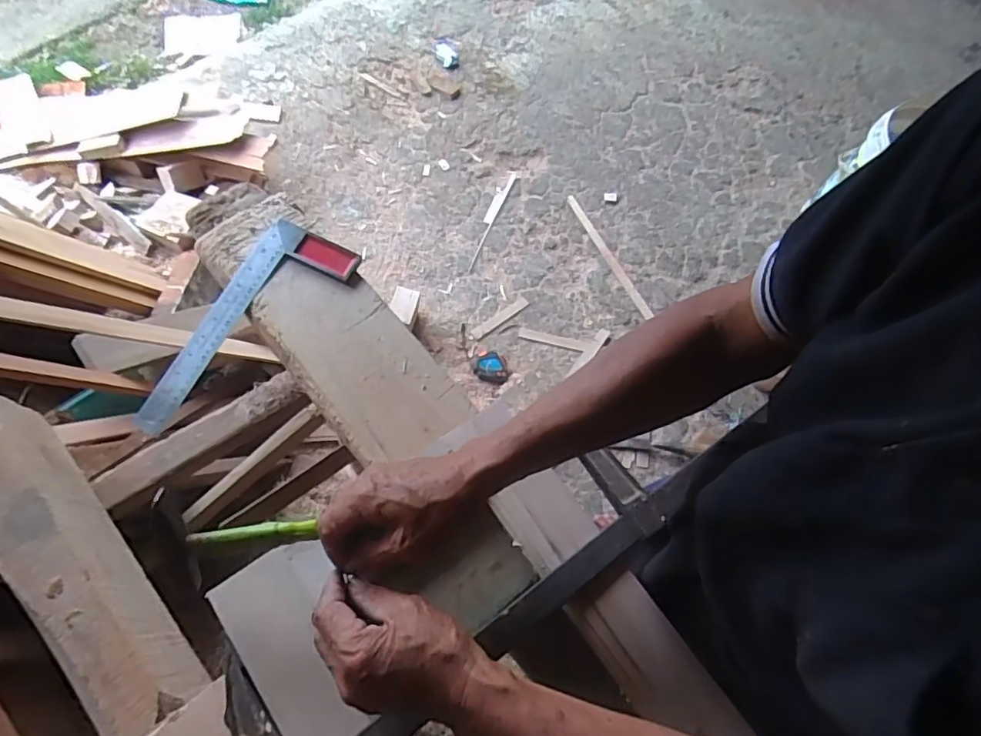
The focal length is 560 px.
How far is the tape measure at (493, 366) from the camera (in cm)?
143.6
